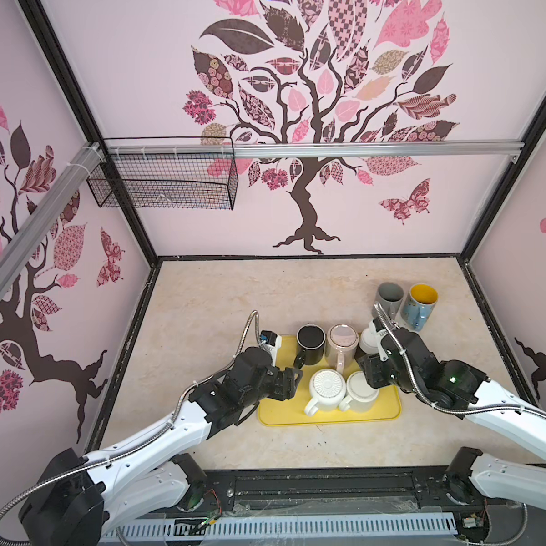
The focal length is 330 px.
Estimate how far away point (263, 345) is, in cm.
70.2
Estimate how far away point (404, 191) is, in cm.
110.0
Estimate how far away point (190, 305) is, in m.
1.099
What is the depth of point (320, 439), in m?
0.836
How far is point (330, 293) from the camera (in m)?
1.133
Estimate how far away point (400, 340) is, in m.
0.567
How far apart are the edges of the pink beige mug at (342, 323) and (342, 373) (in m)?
0.132
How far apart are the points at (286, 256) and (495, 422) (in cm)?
88.7
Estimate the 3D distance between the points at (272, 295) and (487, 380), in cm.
72.4
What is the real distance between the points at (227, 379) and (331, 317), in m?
0.515
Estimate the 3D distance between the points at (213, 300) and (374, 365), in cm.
63.1
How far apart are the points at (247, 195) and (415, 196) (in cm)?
56.3
